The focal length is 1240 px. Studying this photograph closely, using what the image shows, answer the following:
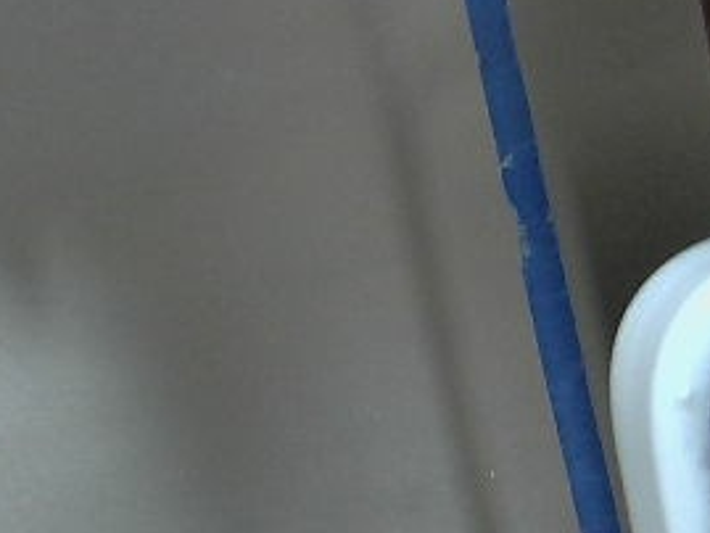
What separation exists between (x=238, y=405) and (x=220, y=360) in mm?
12

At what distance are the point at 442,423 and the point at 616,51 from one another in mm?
98

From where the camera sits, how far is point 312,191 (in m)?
0.283

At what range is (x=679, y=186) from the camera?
0.305 m

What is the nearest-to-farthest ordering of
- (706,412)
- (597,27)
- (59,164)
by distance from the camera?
(706,412)
(59,164)
(597,27)

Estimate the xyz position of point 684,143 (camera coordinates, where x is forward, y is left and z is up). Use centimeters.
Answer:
(30.3, -8.0, 3.0)

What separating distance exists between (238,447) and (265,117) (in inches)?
3.03

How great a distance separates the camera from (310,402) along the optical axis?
292 millimetres

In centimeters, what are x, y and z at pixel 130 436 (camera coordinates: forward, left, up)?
(28.3, 5.1, -3.9)

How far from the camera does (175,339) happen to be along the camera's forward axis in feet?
0.922

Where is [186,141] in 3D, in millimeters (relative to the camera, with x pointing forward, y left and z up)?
(274, 38, 28)

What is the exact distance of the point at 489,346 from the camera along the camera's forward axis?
300mm

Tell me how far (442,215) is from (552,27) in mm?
51

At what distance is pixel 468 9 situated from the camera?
284mm

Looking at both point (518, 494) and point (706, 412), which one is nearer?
point (706, 412)

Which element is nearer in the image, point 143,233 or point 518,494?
point 143,233

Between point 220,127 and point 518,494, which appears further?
point 518,494

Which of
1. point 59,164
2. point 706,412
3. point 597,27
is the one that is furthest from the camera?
point 597,27

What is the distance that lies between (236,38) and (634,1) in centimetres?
9.6

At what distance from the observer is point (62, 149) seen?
268 mm

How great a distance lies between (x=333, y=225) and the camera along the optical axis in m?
0.286

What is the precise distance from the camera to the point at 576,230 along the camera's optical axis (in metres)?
0.300
